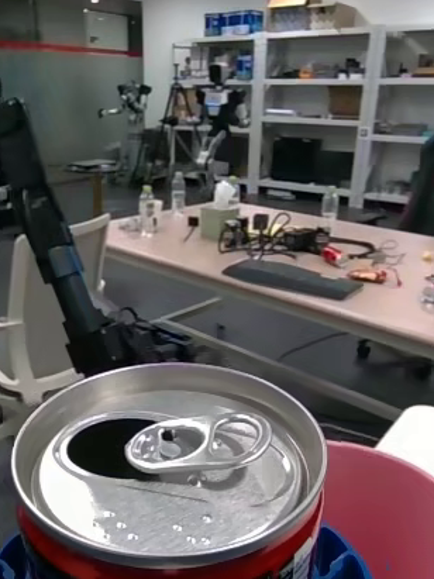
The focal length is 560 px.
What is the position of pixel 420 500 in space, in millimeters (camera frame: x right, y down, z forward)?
(147, 153, 394)

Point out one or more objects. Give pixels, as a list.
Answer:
- can [174,557]

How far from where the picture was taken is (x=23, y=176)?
51.0cm

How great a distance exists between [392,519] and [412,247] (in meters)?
2.012

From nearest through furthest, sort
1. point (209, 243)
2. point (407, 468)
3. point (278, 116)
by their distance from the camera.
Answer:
point (407, 468)
point (209, 243)
point (278, 116)

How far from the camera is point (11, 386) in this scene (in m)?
1.741

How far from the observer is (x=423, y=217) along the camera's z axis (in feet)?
10.072

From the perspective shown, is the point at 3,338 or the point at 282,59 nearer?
the point at 3,338

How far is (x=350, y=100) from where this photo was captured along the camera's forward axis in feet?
22.556

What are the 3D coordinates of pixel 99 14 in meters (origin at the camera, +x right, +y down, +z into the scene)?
(-1.569, -3.618, 7.614)

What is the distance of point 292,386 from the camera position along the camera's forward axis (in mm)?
2686

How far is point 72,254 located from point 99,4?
26.605ft

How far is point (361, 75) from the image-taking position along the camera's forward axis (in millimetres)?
6729

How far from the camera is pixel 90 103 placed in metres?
7.691

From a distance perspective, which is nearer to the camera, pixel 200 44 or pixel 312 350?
pixel 312 350

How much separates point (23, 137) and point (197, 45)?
310.46 inches

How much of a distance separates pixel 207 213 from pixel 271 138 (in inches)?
219.96

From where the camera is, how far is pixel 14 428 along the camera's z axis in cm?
202.7
